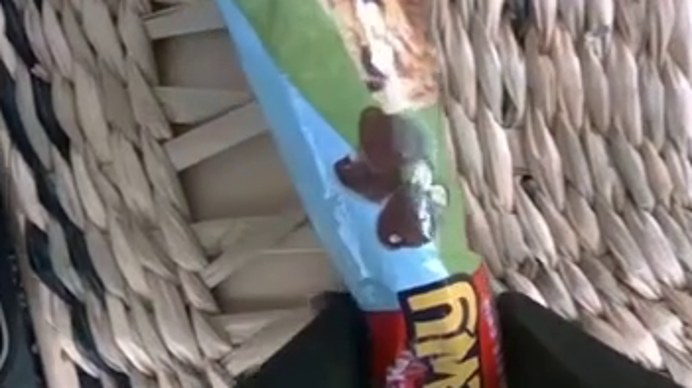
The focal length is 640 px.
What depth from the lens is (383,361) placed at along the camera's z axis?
88mm

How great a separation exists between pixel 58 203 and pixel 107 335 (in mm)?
24

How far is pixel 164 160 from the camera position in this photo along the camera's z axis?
0.106 metres

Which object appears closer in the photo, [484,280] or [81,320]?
[484,280]

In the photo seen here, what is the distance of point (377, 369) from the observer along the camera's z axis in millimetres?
88

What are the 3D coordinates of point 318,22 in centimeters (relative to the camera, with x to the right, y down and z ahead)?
(-0.3, -2.1, 8.1)

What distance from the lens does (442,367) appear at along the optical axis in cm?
8.7

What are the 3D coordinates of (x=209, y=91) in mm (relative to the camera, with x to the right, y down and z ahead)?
(-21, -16, 104)

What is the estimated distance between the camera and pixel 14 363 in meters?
0.118

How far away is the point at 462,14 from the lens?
0.099m

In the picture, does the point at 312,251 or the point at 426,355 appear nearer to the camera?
the point at 426,355

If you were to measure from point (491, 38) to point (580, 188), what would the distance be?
0.091 ft

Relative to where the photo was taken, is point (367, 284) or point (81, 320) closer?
point (367, 284)

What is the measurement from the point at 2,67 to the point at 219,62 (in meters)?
0.037

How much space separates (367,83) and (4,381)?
0.266 ft

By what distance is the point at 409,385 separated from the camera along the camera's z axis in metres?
0.087

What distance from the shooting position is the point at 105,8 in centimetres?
10.2

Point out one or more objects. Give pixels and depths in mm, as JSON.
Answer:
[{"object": "granola bar", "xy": [346, 85], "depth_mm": 83}]
